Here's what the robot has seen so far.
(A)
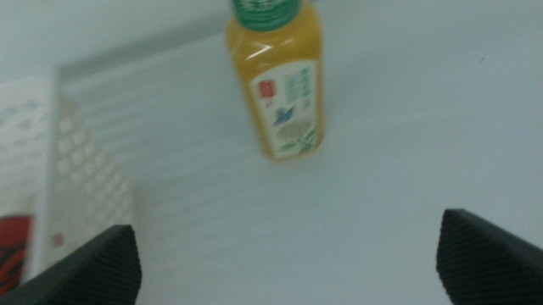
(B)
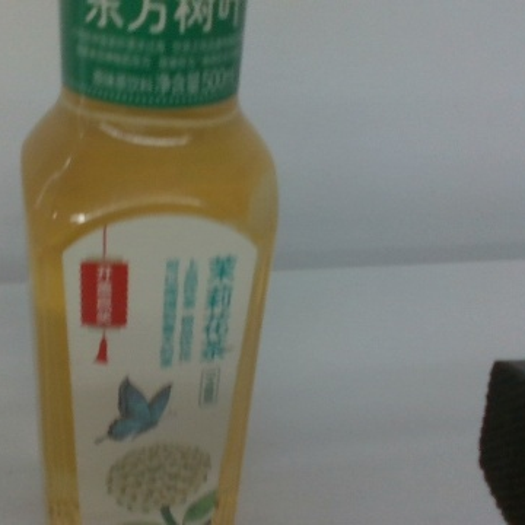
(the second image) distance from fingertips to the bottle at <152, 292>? Around 1.5 inches, I'd say.
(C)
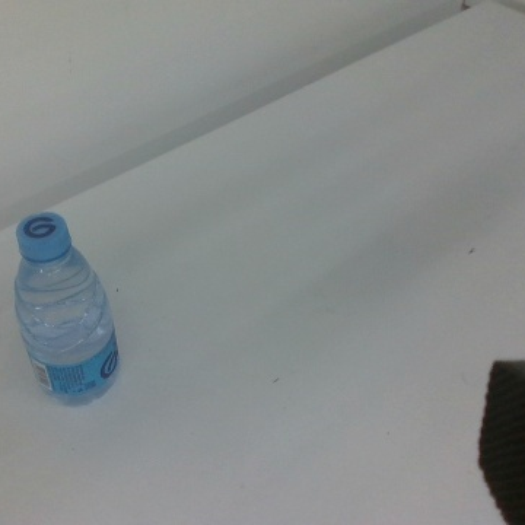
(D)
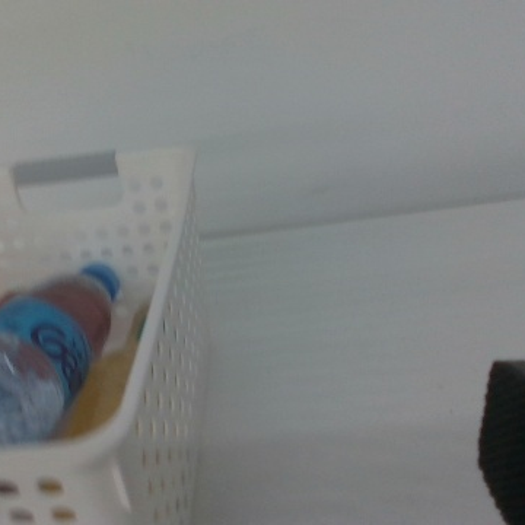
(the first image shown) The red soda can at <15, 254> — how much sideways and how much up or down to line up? 6.8 inches to the left and 3.3 inches down.
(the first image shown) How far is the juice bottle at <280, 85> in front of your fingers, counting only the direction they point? I'd say 5.8 inches.
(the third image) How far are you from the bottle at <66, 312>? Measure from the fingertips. Around 12.7 inches to the bottle at <66, 312>.
